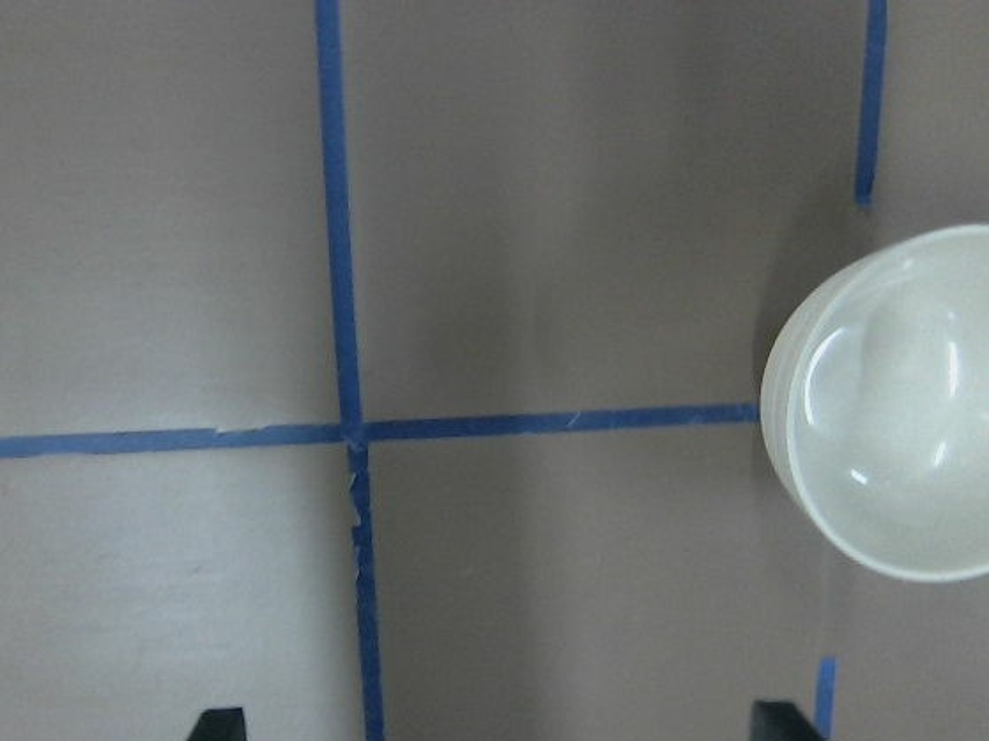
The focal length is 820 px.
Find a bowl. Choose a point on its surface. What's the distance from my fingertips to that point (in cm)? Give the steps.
Where the fingertips would meet: at (492, 721), depth: about 16.0 cm
Bowl: at (874, 405), depth: about 39.6 cm
Ahead = object depth - fingertip depth = 39.6 - 16.0 = 23.6 cm
Right of the fingertips: about 20.3 cm
Down from the fingertips: about -6.8 cm
Distance = sqrt(ahead^2 + right^2 + down^2) = sqrt(23.6^2 + 20.3^2 + (-6.8)^2) = 31.9 cm
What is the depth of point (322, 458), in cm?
38.5
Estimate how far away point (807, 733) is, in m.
0.13
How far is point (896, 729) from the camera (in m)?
0.45
